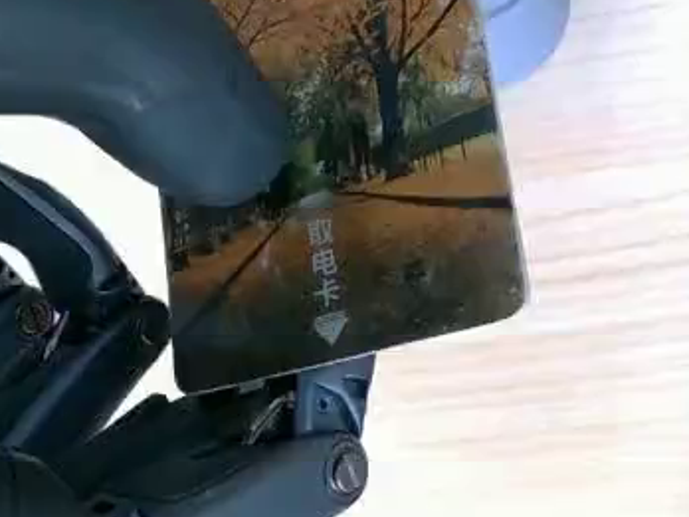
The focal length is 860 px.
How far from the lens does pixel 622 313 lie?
0.844 ft

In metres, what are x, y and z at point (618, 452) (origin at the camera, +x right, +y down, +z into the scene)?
(0.093, 0.066, 0.297)

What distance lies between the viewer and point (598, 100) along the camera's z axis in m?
0.214

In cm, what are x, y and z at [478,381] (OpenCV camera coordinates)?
(4.2, 3.9, 27.8)

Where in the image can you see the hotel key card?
(345, 94)

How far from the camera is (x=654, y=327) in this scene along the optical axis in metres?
0.260

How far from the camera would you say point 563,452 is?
0.977ft

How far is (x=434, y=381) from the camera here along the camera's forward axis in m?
0.279

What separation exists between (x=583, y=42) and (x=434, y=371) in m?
0.115

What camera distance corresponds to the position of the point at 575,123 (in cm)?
21.9

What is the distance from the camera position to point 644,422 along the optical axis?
0.940ft

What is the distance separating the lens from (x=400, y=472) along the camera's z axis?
0.309m

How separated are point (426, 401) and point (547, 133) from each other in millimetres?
104
